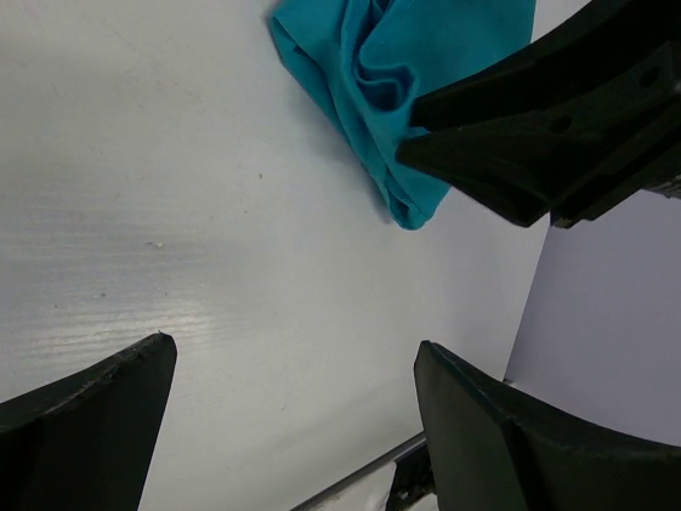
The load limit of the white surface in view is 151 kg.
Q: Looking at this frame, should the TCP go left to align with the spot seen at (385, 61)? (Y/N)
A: N
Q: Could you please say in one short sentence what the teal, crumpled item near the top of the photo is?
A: It is a piece of folded or crumpled fabric.
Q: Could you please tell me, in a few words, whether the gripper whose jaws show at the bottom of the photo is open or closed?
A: It is open.
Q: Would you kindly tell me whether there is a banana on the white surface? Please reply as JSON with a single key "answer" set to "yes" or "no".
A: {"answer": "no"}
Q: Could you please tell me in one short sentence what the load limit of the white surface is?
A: The load limit of the white surface is 151 kg.
